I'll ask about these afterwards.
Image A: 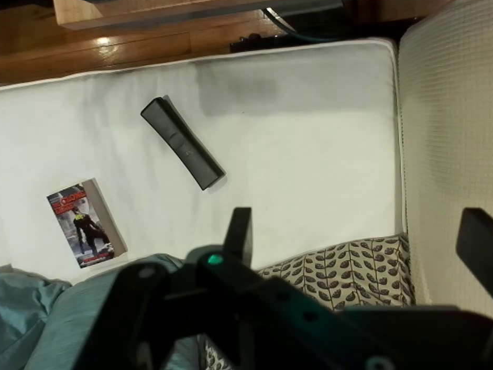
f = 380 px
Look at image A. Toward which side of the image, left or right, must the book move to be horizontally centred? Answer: right
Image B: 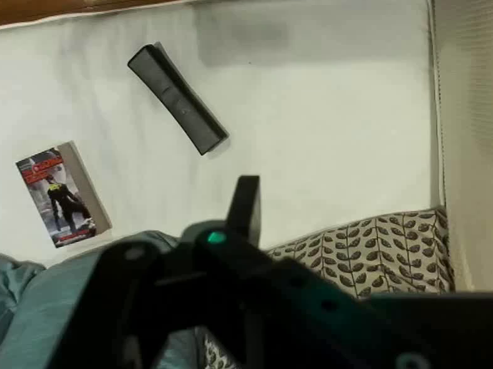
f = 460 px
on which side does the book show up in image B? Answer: left
